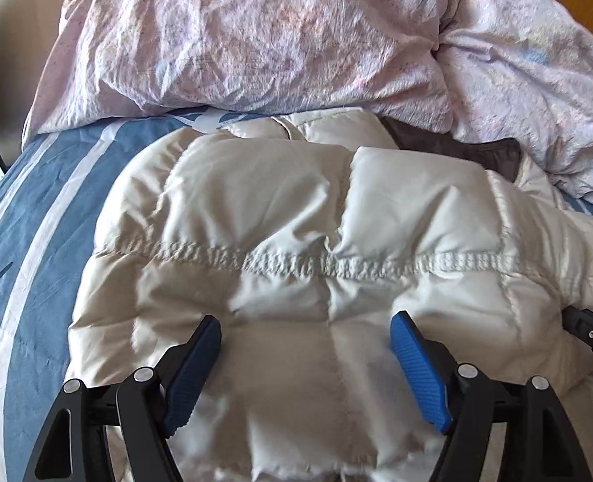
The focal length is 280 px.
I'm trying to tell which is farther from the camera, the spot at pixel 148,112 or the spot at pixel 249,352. The spot at pixel 148,112.
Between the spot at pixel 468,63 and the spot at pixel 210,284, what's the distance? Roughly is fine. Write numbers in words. Fifteen inches.
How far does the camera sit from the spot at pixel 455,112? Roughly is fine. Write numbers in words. Ten inches.
